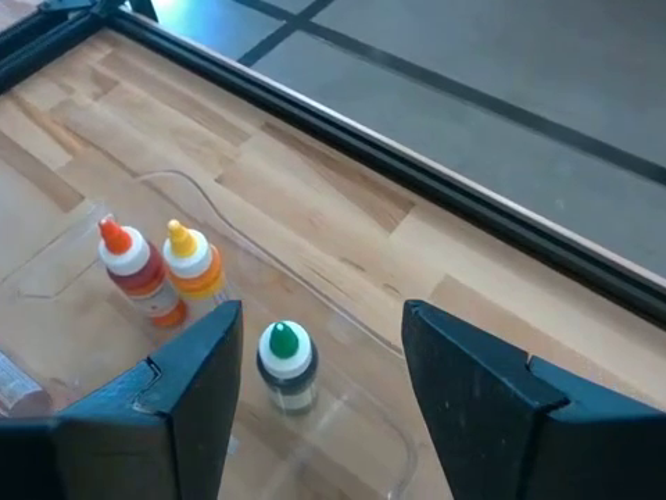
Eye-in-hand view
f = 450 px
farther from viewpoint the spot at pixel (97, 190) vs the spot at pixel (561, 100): spot at pixel (561, 100)
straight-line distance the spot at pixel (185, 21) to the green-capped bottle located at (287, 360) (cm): 215.0
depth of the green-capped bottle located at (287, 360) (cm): 22.7
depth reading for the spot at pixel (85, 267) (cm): 36.5
